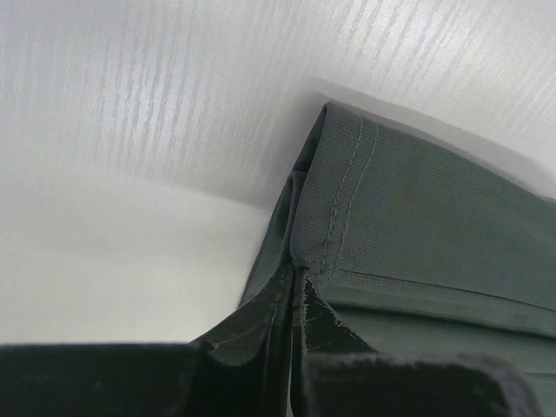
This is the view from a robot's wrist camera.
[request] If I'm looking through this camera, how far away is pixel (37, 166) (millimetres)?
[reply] 156mm
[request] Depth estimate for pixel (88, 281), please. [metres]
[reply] 0.19m
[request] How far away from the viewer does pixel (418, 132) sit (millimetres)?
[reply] 151mm
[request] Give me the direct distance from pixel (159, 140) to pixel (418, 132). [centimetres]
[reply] 10cm
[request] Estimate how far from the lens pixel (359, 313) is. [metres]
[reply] 0.20m
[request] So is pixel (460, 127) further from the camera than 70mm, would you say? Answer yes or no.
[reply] yes
